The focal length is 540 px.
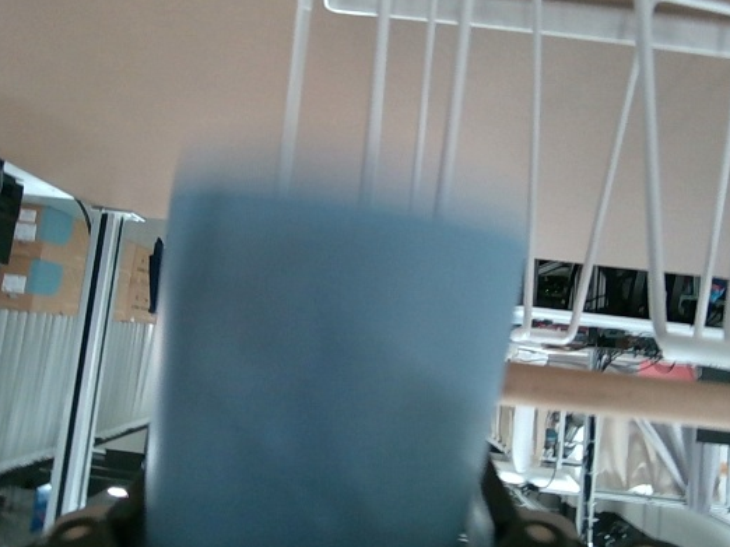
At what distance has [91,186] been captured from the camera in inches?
27.83

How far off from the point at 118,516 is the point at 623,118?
1.125ft

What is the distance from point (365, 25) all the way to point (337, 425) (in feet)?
0.818

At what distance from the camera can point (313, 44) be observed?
0.309m

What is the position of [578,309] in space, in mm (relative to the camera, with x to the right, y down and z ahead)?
(91, 16, 231)

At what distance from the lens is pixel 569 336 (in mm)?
224

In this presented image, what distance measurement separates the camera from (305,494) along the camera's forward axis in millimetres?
93

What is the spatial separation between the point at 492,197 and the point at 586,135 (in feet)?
0.521

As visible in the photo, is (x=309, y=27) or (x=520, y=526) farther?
(x=309, y=27)

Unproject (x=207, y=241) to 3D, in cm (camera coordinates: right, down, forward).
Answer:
(-2.5, -0.5, 8.6)

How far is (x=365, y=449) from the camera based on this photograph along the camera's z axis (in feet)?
0.305

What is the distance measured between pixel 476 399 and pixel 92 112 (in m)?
0.456

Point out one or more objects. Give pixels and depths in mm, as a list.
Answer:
- cup (327,403): 90 mm

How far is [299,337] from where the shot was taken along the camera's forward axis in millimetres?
88

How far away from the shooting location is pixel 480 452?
10.3cm

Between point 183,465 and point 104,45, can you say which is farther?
point 104,45

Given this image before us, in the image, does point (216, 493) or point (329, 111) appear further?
point (329, 111)

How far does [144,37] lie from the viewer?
320 mm
